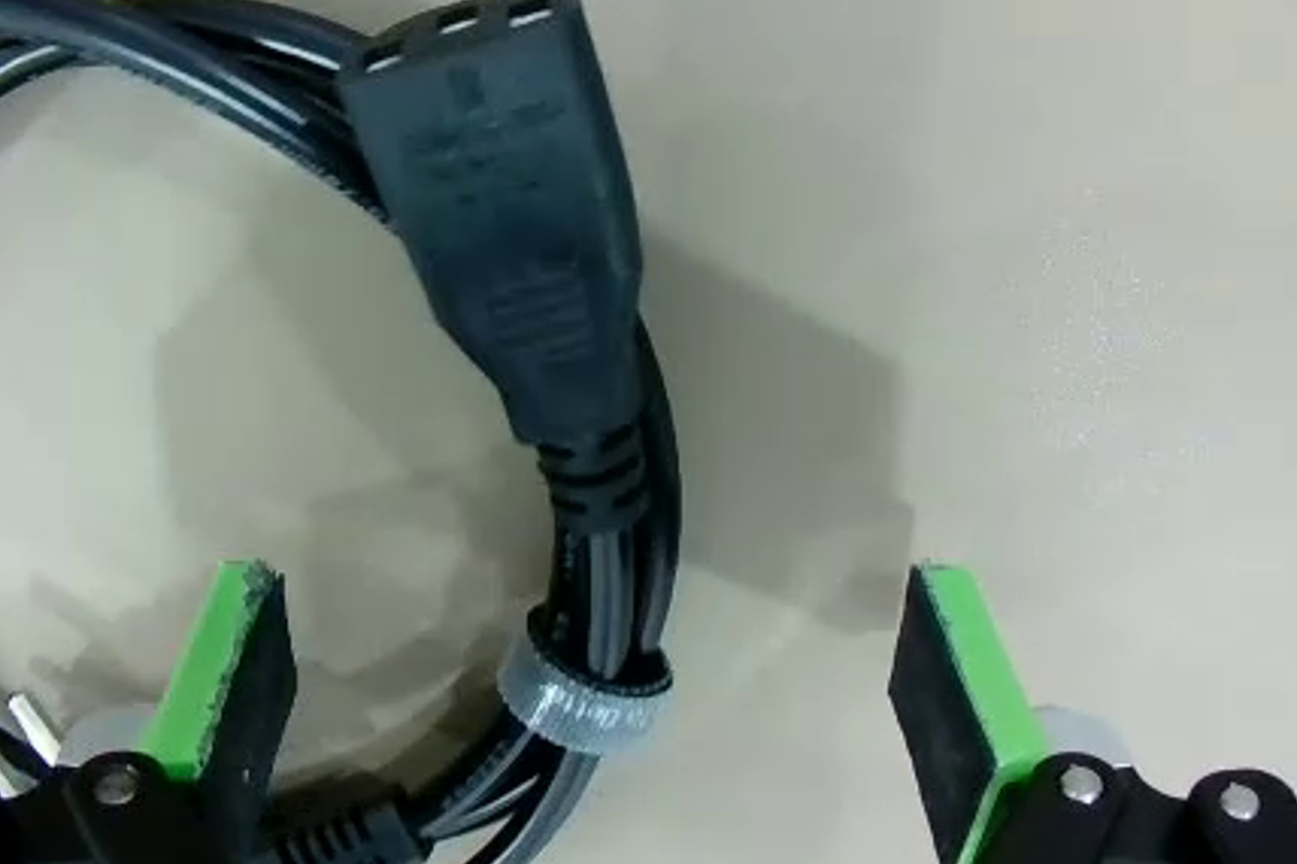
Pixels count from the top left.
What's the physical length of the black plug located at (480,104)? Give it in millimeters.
About 49 mm.
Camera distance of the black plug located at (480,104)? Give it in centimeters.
Depth: 9.5 cm.
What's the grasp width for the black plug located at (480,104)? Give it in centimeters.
Best guess: 2.1 cm.
